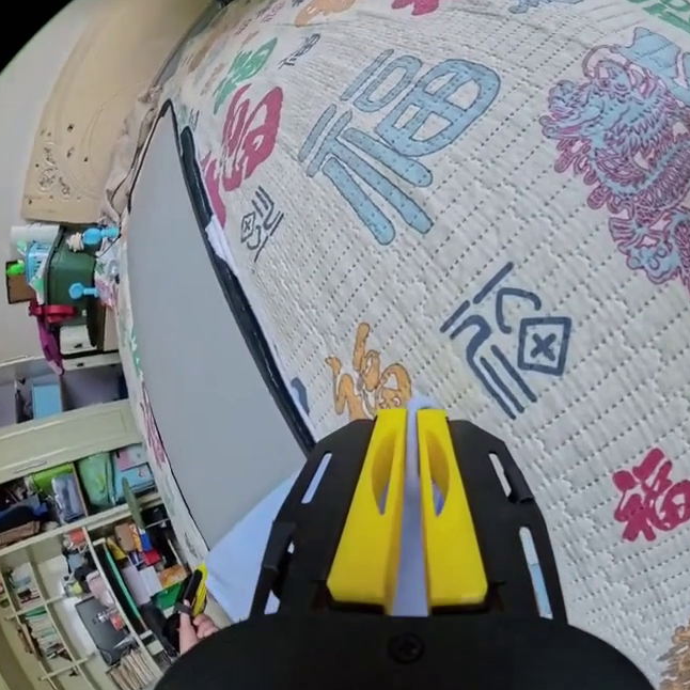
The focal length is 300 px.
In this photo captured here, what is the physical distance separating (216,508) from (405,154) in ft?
1.89

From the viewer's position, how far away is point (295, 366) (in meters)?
0.30

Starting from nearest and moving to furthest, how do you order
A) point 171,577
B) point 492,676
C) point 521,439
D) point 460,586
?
1. point 492,676
2. point 460,586
3. point 521,439
4. point 171,577

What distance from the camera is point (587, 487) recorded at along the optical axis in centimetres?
13.2

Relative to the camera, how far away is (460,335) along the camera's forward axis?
193 mm

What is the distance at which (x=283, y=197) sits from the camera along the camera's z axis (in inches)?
12.80

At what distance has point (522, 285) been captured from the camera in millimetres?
165

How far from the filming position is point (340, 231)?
267mm

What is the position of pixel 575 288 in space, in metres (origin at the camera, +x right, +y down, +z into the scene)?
(0.130, -0.040, 0.143)

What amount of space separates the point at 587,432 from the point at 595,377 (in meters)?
0.03

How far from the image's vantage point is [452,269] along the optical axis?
19.7 centimetres

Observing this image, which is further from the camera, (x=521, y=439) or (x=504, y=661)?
(x=521, y=439)

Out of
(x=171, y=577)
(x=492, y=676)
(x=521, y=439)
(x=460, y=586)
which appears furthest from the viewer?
(x=171, y=577)

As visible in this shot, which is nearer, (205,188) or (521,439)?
(521,439)

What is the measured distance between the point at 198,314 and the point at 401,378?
344mm

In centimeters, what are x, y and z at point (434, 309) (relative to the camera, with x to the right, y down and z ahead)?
(6.1, -2.7, 20.7)

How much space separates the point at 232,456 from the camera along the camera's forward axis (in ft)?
1.24

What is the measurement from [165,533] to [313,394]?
316.8 cm

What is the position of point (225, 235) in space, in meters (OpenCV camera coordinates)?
(-0.168, -0.156, 0.408)

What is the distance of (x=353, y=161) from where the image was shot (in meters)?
0.26

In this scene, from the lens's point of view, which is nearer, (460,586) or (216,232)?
(460,586)

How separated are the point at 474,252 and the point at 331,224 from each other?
0.14 meters

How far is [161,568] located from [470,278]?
3622mm
